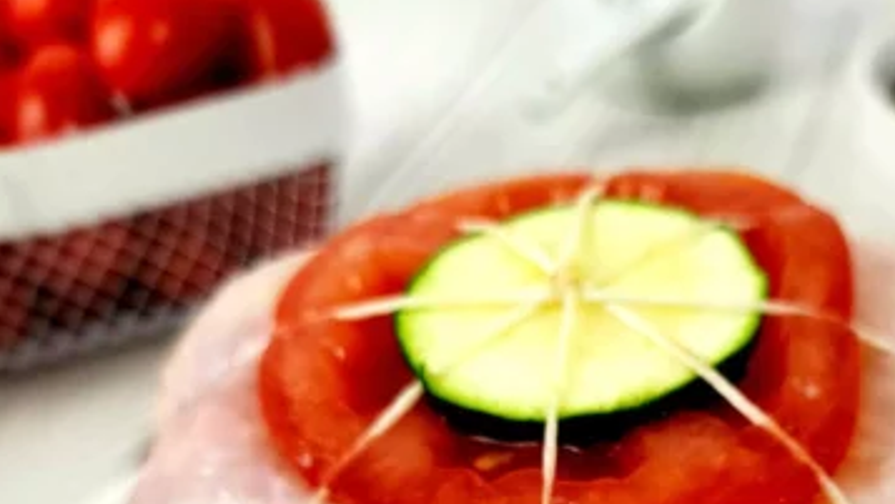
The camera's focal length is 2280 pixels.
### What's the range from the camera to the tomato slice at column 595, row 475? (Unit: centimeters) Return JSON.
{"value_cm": 31.8}

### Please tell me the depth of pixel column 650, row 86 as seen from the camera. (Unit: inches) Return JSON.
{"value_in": 24.2}

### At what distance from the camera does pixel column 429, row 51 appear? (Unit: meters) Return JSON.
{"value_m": 0.664}

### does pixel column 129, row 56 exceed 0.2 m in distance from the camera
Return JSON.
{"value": true}

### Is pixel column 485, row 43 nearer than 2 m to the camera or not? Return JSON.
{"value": true}

